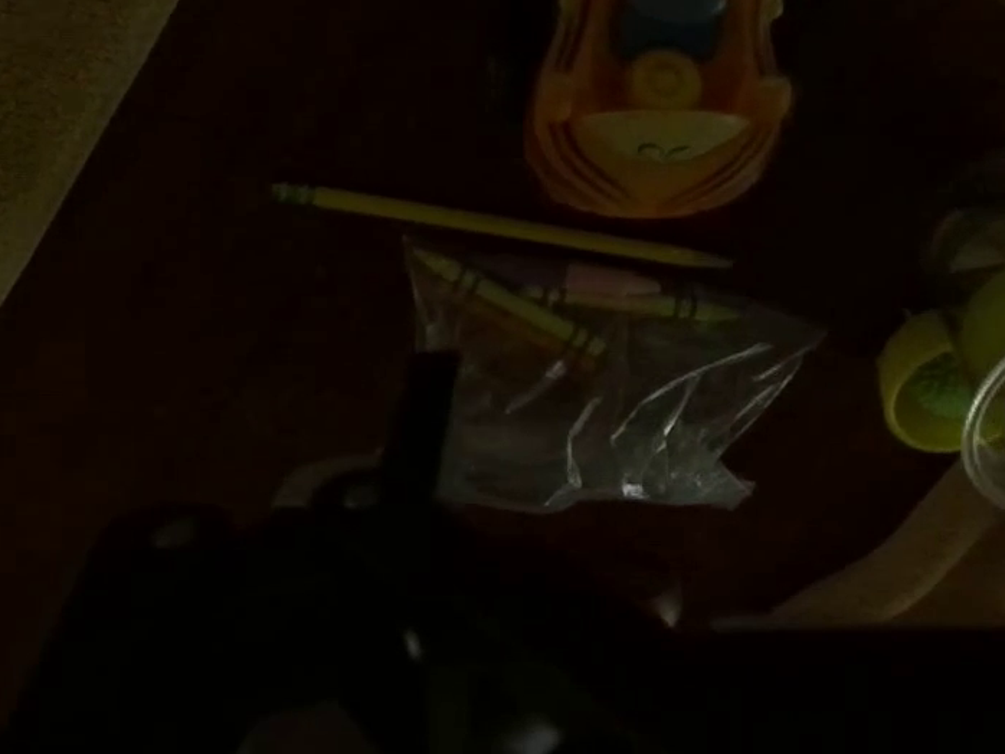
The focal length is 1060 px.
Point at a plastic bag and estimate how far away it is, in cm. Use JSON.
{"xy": [625, 366], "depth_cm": 39.3}
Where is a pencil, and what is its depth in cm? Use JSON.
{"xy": [408, 212], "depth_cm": 37.7}
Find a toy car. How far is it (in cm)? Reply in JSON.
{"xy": [657, 107], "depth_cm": 29.4}
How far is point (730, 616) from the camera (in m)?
0.513
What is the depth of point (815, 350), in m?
0.421
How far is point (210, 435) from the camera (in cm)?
44.2
